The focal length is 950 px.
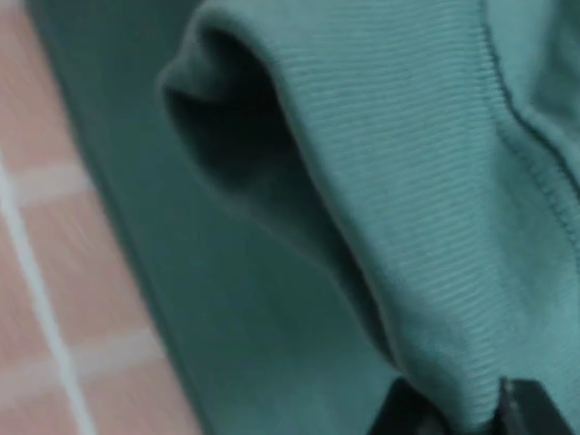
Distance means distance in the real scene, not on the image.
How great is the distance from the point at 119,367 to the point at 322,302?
0.140 ft

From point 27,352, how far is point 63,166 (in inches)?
1.47

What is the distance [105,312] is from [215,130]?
7.3 centimetres

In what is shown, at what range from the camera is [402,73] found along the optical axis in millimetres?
115

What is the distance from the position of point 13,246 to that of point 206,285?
37 millimetres

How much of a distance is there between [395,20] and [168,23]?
0.262ft

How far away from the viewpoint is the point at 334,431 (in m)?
0.207

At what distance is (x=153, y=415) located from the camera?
0.203 metres

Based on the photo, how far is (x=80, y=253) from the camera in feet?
0.643

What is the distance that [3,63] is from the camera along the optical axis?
18.9 cm

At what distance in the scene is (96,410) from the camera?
201 mm

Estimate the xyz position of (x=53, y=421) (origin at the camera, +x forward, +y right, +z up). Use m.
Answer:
(0.200, -0.046, -0.041)

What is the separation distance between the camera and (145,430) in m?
0.203

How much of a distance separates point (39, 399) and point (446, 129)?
0.117 m

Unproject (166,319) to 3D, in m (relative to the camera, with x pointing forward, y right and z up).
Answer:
(0.199, -0.025, -0.021)

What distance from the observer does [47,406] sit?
200mm

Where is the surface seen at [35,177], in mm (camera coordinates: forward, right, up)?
(193, -48, 8)

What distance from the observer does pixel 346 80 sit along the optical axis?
4.38 inches
